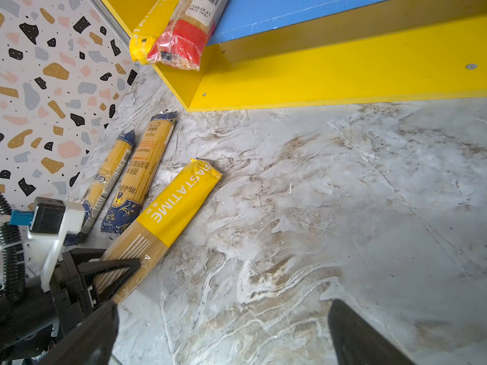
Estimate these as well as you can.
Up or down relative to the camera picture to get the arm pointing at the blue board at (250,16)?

up

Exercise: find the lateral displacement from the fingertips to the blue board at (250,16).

right: 41 mm

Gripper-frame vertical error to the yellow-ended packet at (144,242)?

down: 124 mm

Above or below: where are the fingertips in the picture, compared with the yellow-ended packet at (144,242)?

below

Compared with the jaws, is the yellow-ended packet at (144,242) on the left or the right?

left

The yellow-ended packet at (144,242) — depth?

322 mm

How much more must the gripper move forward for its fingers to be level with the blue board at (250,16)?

299 mm

